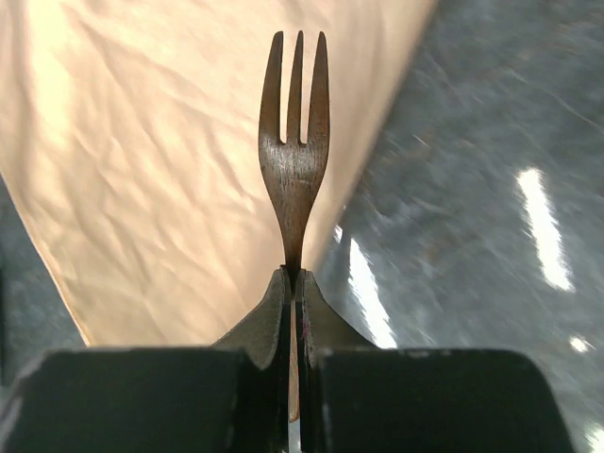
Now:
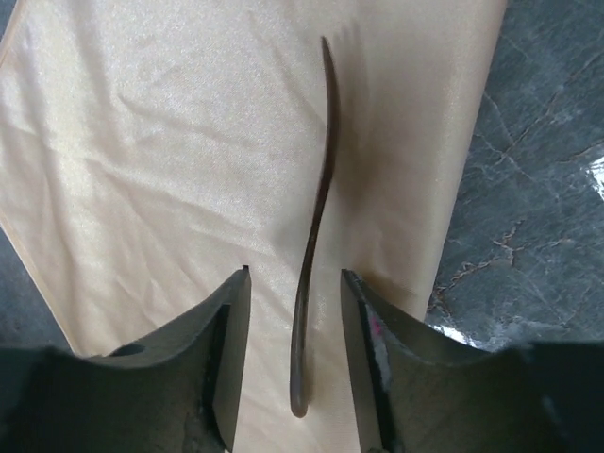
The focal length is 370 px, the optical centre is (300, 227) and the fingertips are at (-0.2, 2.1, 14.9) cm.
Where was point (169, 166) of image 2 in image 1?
[149, 27]
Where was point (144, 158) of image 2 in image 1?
[126, 14]
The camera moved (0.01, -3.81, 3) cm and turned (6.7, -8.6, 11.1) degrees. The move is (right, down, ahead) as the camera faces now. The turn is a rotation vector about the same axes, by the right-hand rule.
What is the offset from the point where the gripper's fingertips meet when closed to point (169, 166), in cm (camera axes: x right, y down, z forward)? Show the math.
Same point in image 1: (149, 27)
Lens distortion: small
Without the rotation = (149, 27) rotated by (-6.7, 8.6, -11.1) degrees = (188, 112)
Disparity in y = 112 - 166 = -54 px
Pixels from centre = 112 - 227 = -115 px
Depth = (focal length · move down - pixels from centre · move ahead) / disparity = (370 · (-3.81) - (-115) · 3) / (-54) = (-1409.7 - (-345)) / (-54) = -1064.7 / (-54) = 19.7 cm
Right of the camera = (x - centre x) · depth / focal length = (169 - 300) · 19.7 / 370 = -7.0 cm
Down from the camera = (y - centre y) · depth / focal length = (166 - 227) · 19.7 / 370 = -3.2 cm
Offset = (right, down, depth) - fingertips = (-7.0, -3.2, 19.7) - (-0.2, 2.1, 14.9) = (-6.8, -5.3, 4.8) cm
Between the fingers? no
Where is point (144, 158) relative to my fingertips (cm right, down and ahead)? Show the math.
Same point in image 1: (126, 14)
Lens distortion: small
Without the rotation = (126, 14) rotated by (-6.7, 8.6, -11.1) degrees = (167, 106)
Disparity in y = 106 - 158 = -52 px
Pixels from centre = 106 - 227 = -121 px
Depth = (focal length · move down - pixels from centre · move ahead) / disparity = (370 · (-3.81) - (-121) · 3) / (-52) = (-1409.7 - (-363)) / (-52) = -1046.7 / (-52) = 20.1 cm
Right of the camera = (x - centre x) · depth / focal length = (144 - 300) · 20.1 / 370 = -8.5 cm
Down from the camera = (y - centre y) · depth / focal length = (158 - 227) · 20.1 / 370 = -3.7 cm
Offset = (right, down, depth) - fingertips = (-8.5, -3.7, 20.1) - (-0.2, 2.1, 14.9) = (-8.3, -5.8, 5.2) cm
Between the fingers? no
